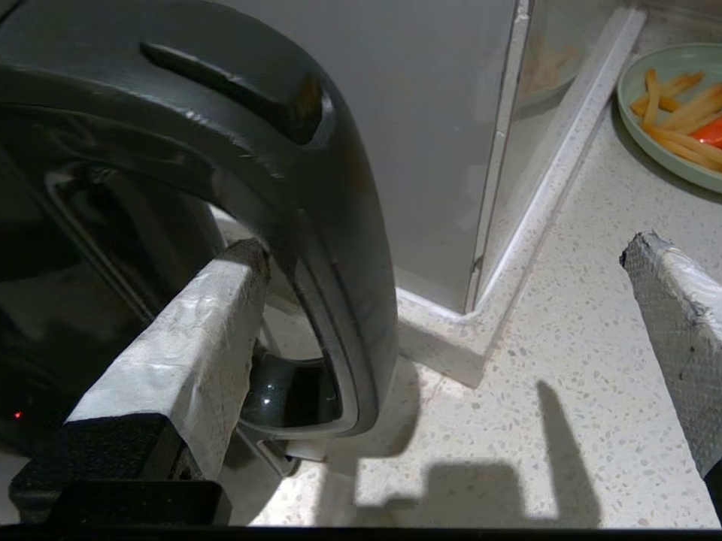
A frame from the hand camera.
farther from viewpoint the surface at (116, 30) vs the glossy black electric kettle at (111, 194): the glossy black electric kettle at (111, 194)
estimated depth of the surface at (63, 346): 12.2 cm
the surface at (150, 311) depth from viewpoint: 12.6 cm
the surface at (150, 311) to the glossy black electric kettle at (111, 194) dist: 3.3 cm
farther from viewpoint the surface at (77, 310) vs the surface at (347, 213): the surface at (77, 310)
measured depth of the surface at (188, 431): 8.2 cm
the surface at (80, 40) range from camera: 7.6 cm
